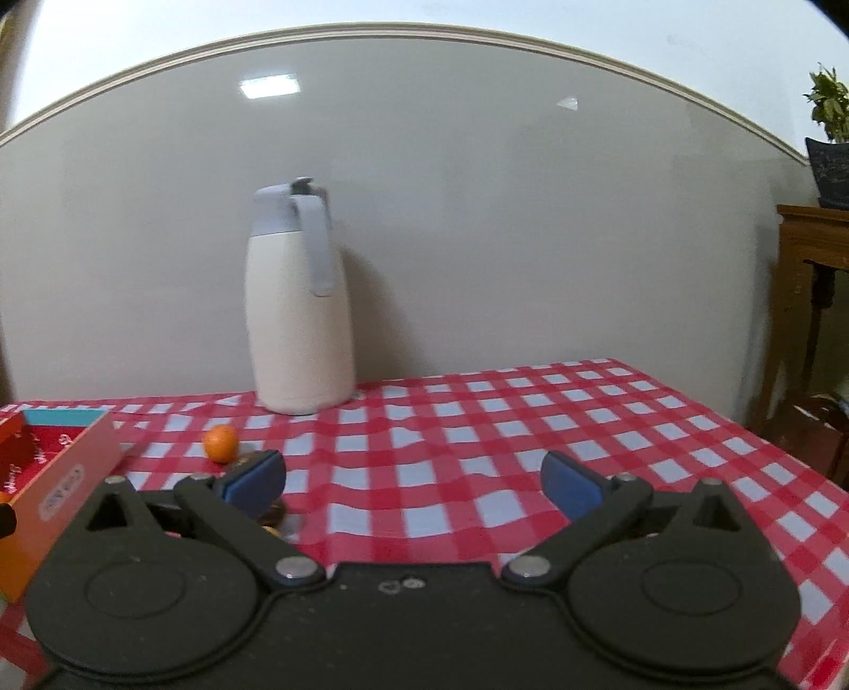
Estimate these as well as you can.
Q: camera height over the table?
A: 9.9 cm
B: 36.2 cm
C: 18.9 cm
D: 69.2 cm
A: C
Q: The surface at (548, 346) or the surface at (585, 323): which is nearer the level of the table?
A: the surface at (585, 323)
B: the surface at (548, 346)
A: B
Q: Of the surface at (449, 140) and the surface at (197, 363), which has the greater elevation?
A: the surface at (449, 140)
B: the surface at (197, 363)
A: A
